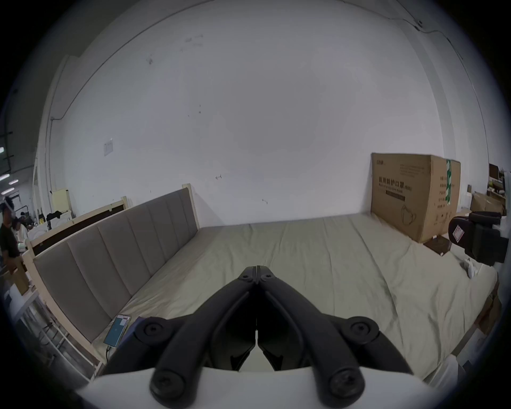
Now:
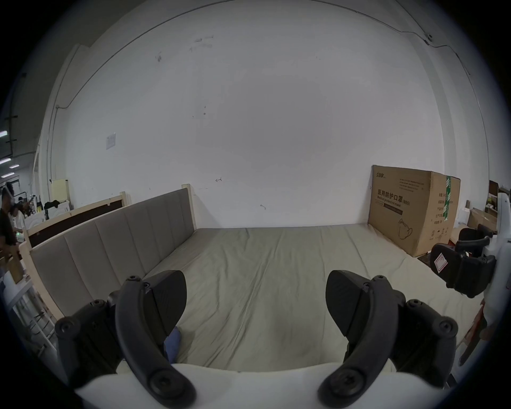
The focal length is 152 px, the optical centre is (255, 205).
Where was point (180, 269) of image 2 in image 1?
[185, 268]
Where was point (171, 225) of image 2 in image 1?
[174, 226]
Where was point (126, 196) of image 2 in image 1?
[127, 200]
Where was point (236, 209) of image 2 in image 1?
[238, 206]
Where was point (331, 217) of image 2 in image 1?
[333, 208]
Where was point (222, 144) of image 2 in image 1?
[219, 141]
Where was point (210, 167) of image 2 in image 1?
[209, 165]
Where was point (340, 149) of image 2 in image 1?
[339, 139]
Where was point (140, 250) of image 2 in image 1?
[144, 252]
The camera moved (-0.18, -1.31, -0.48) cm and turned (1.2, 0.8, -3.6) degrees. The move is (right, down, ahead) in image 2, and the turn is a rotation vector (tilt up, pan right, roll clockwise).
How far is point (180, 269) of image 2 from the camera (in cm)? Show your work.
Match in image 1: (185, 268)
Lens distortion: too large to triangulate
Estimated depth ≈ 66.8 cm
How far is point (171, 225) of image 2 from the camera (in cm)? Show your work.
Match in image 1: (174, 226)
Lens distortion: too large to triangulate
Estimated depth ≈ 87.0 cm
